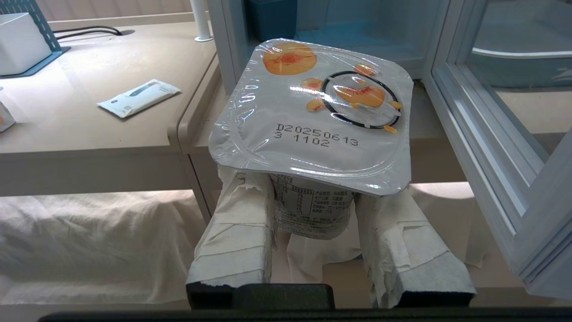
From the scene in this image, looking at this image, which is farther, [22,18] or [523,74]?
[22,18]

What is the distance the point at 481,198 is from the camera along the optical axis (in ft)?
0.93

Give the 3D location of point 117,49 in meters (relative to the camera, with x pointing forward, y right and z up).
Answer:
(0.782, -0.459, 0.304)

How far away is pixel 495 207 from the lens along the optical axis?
258mm

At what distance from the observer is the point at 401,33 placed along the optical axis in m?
0.54

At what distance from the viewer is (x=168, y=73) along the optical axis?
0.64m

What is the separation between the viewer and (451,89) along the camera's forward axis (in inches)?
15.73

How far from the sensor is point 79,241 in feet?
2.50

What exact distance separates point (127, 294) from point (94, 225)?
0.20m

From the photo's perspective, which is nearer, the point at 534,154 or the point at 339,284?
the point at 534,154

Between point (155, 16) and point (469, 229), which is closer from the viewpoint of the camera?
point (469, 229)

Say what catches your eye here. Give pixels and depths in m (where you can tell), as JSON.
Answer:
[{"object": "counter", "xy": [90, 134], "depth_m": 0.464}, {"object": "yogurt cup", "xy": [313, 120]}]

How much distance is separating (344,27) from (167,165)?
0.46 meters

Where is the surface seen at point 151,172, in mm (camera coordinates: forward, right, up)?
(472, -220, -17)

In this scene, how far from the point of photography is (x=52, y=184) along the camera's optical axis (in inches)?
19.20

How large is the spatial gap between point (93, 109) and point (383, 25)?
1.934ft

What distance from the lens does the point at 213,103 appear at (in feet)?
1.70

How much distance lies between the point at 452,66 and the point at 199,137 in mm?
389
